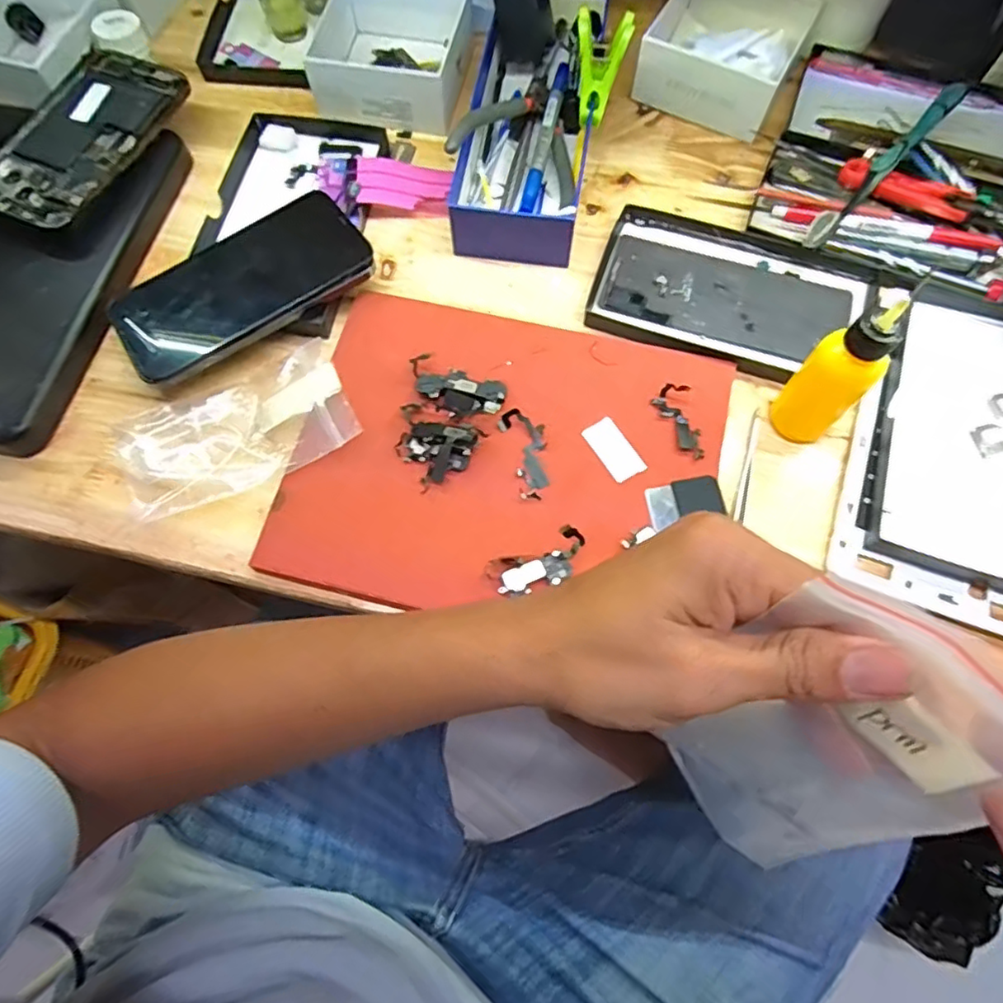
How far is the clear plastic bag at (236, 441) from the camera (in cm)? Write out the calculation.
Edges: (126, 479), (342, 385)
Physical span parallel to the image plane ≈ 13.9 cm
Apparent span = √((342 - 126)² + (479 - 385)²) = 236 px
Focal length ≈ 600 px
Distance from the camera = focal length · physical span / apparent span = 600 · 13.9 / 236 = 35.3 cm
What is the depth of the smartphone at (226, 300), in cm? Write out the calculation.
Edges: (125, 351), (356, 228)
Physical span parallel to the image plane ≈ 17.0 cm
Apparent span = √((356 - 125)² + (351 - 228)²) = 262 px
Distance from the camera = focal length · physical span / apparent span = 600 · 17.0 / 262 = 38.9 cm
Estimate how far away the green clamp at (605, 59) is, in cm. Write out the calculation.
Edges: (595, 13), (595, 126)
Physical span parallel to the image plane ≈ 7.5 cm
Apparent span = 126 - 13 = 113 px
Distance from the camera = focal length · physical span / apparent span = 600 · 7.5 / 113 = 39.8 cm
